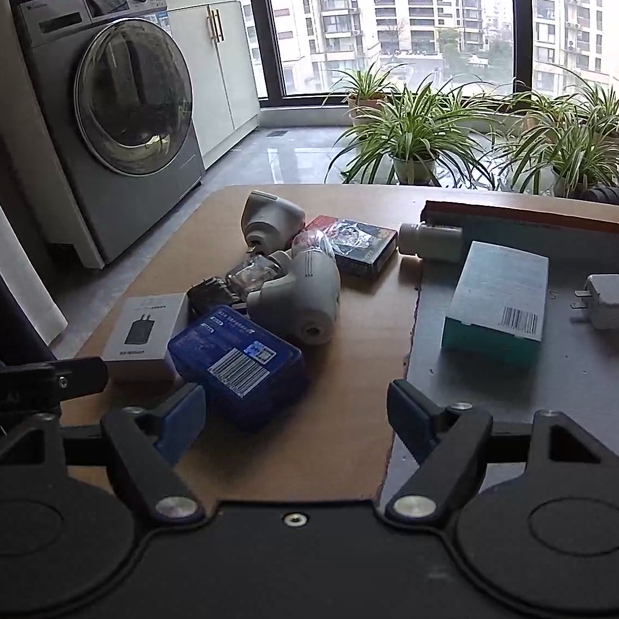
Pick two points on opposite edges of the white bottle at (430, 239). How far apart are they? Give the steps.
Actual size ≈ 2.8 cm
Opposite edges: (428, 260), (432, 227)
Size in pixels = √((432 - 428)² + (260 - 227)²) = 33 px
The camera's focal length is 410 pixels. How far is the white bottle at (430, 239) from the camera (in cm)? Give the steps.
Distance from the camera = focal length · actual size / size in pixels = 410 · 2.8 / 33 = 34.8 cm
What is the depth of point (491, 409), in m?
0.228
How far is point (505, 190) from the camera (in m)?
1.042
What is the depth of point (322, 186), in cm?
49.5
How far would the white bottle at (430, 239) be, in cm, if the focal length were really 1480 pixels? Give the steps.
Distance from the camera = focal length · actual size / size in pixels = 1480 · 2.8 / 33 = 125.6 cm
